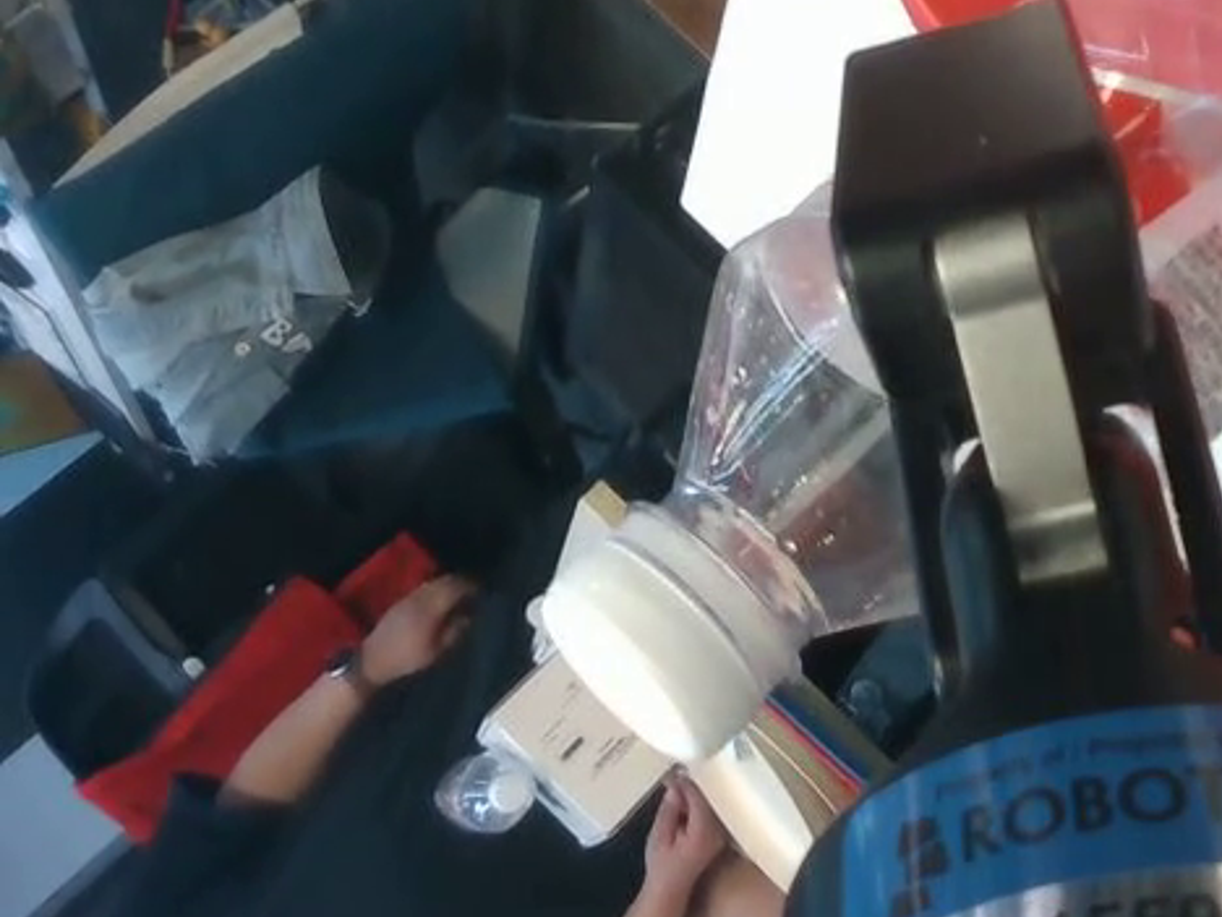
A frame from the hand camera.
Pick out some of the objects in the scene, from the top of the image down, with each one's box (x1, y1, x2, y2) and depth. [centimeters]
- small clear bottle: [540, 188, 916, 760], 20.8 cm
- black chair: [26, 465, 392, 779], 225.3 cm
- red bag: [78, 533, 436, 844], 224.2 cm
- white box: [478, 656, 671, 846], 137.4 cm

